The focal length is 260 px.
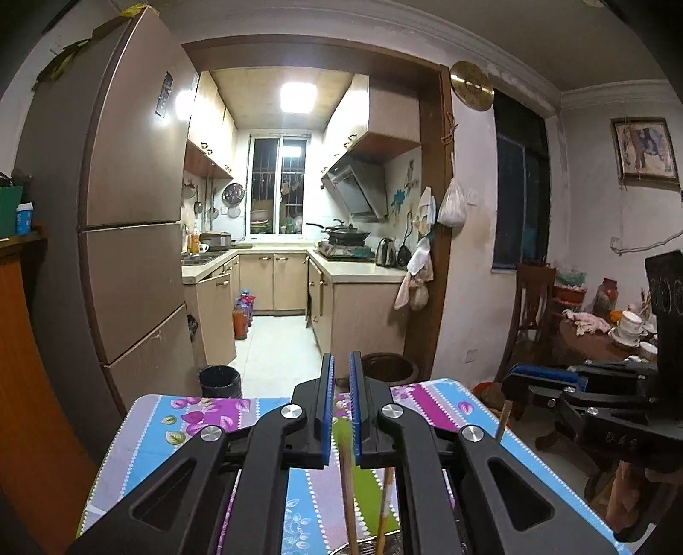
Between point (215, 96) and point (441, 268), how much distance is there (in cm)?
220.3

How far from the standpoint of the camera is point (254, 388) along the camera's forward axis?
5.427 ft

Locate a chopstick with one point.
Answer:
(348, 491)

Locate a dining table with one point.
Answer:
(598, 342)

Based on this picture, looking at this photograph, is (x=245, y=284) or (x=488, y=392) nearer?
(x=488, y=392)

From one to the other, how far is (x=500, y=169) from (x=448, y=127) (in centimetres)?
51.6

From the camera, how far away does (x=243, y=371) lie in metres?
1.841

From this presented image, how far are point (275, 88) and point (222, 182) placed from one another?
1456 mm

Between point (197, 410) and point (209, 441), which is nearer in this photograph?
point (209, 441)

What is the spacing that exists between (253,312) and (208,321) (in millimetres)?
1482

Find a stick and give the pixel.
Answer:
(502, 421)

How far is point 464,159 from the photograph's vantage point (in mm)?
1208

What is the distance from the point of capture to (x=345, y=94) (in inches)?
72.14

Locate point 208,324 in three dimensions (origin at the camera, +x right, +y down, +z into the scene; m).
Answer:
(-0.834, 0.212, 1.502)

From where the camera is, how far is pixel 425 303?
1410 mm

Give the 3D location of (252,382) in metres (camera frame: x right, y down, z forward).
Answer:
(-0.624, 0.654, 1.716)

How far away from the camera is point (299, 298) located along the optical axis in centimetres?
301.0

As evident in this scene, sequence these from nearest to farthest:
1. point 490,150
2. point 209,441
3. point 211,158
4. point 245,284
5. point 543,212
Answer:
1. point 209,441
2. point 490,150
3. point 543,212
4. point 211,158
5. point 245,284

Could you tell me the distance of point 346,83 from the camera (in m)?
1.729

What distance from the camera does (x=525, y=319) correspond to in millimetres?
1548
